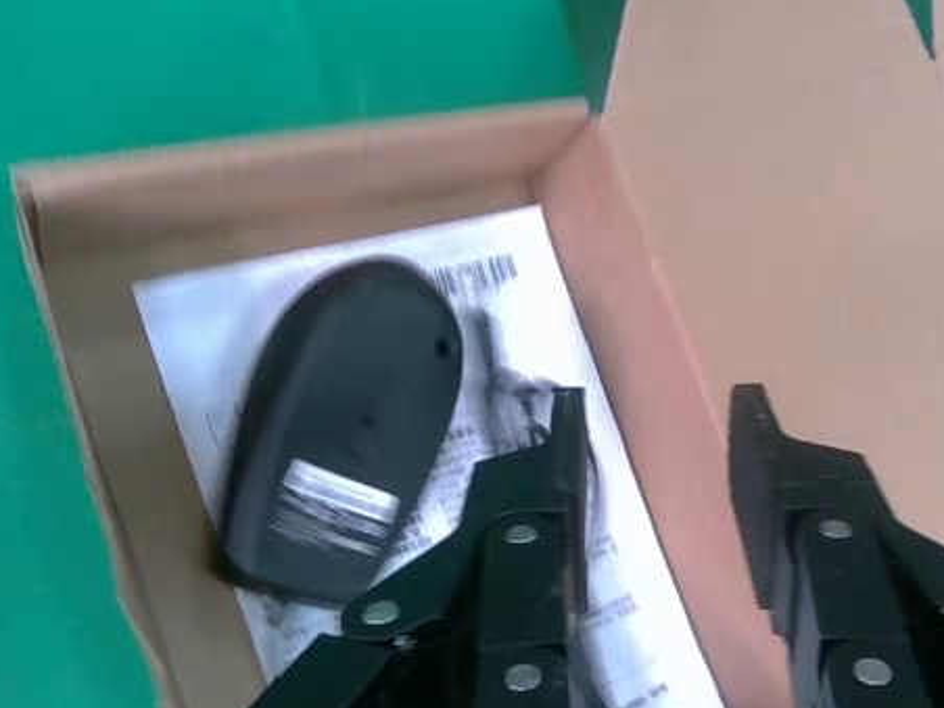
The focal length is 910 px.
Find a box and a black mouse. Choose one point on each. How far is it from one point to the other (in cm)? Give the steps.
Box: pixel (813, 220), depth ~ 34.9 cm
Black mouse: pixel (351, 391), depth ~ 26.4 cm
Offset across the image ~ 16.7 cm
Depth offset = 34.9 - 26.4 = 8.5 cm
Total distance = sqrt(offset across the image**2 + depth offset**2) = sqrt(16.7**2 + 8.5**2) = 18.7 cm
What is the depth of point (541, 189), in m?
0.347
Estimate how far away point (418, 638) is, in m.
0.095
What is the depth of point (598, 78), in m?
0.390
